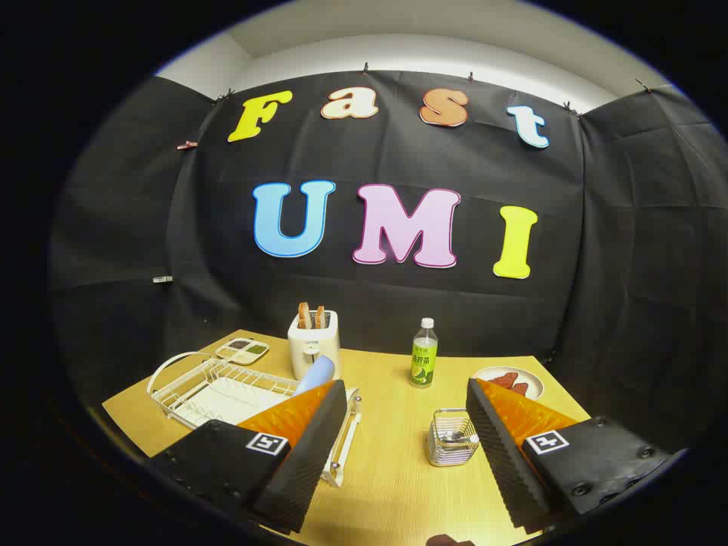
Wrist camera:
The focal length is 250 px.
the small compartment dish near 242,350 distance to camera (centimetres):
66
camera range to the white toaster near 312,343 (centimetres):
53
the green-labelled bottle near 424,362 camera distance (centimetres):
54
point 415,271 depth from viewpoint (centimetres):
79
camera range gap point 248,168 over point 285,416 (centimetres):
68
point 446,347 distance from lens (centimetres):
82
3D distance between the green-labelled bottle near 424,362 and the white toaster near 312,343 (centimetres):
27
